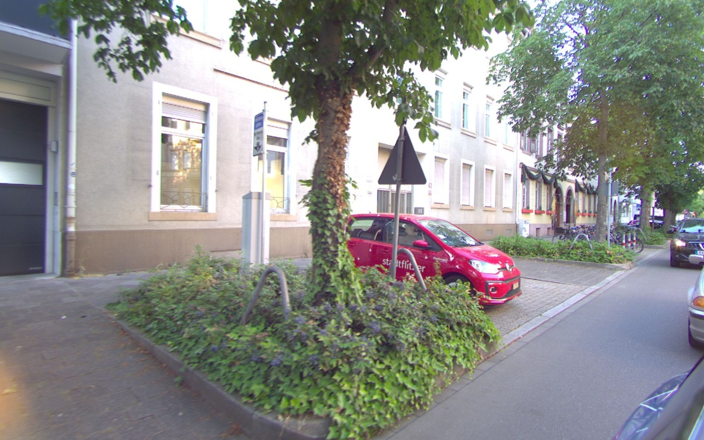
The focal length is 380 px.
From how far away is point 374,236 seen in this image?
7.55m

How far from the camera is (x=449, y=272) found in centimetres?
623

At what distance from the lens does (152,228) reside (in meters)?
7.91

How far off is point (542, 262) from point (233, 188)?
9470 millimetres

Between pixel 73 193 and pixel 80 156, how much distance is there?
684mm

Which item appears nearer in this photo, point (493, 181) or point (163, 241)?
point (163, 241)

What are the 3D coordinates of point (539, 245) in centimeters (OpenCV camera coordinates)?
(653, 84, 1342)

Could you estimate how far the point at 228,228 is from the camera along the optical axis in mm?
9153

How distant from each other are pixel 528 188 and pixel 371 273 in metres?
20.9

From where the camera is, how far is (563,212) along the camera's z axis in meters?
30.5

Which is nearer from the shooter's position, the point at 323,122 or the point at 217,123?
the point at 323,122

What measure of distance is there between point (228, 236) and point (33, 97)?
4.45 meters

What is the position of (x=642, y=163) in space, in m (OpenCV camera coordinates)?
(16.43, -3.09, 21.80)

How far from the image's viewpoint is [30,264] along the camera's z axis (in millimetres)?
6960

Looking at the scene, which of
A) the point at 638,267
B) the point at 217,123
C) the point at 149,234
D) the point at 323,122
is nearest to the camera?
the point at 323,122

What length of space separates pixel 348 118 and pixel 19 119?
22.4 feet

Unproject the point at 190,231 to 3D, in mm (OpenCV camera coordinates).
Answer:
(-3609, 240, 8477)

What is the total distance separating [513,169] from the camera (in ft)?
72.7

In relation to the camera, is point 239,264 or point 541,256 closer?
point 239,264

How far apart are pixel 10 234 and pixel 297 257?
6.03 meters

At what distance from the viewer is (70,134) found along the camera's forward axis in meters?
6.80

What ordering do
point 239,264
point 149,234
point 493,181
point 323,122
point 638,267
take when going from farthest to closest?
1. point 493,181
2. point 638,267
3. point 149,234
4. point 239,264
5. point 323,122

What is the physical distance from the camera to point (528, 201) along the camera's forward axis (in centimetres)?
2454
